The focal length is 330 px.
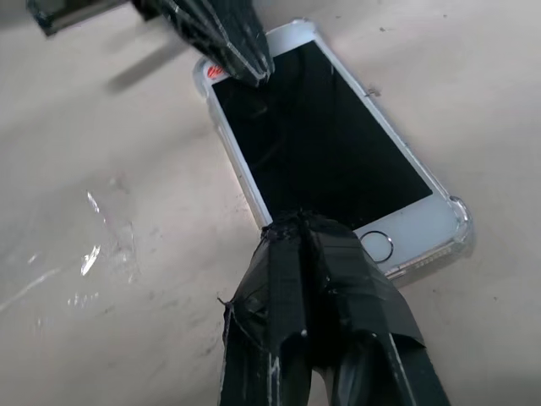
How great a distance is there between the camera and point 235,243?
0.344 ft

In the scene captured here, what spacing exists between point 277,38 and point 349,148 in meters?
0.059

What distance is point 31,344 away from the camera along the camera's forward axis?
0.102m

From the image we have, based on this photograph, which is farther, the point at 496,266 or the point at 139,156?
the point at 139,156

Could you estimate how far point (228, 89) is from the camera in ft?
0.420

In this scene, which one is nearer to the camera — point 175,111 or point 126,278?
point 126,278

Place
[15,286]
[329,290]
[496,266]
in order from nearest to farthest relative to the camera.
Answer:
[329,290], [496,266], [15,286]

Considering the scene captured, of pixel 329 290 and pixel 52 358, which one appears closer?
pixel 329 290

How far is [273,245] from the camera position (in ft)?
0.250

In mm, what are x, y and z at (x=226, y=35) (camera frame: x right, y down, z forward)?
(-14, -59, 117)

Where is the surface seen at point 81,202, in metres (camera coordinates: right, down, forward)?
(-0.069, 0.000, 0.123)

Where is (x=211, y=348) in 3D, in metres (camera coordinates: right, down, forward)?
(-0.015, 0.040, 0.092)

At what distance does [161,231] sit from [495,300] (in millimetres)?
98

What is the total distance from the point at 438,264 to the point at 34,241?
0.134 meters

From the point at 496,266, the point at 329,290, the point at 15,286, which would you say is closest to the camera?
the point at 329,290

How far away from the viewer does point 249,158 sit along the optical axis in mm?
115

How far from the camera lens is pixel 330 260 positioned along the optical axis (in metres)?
0.068

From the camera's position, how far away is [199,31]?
120 millimetres

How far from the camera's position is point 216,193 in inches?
4.49

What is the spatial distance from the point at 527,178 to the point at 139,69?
0.492 feet

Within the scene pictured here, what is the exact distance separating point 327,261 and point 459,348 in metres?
0.044

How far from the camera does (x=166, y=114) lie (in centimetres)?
13.2

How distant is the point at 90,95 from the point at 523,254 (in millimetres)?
169
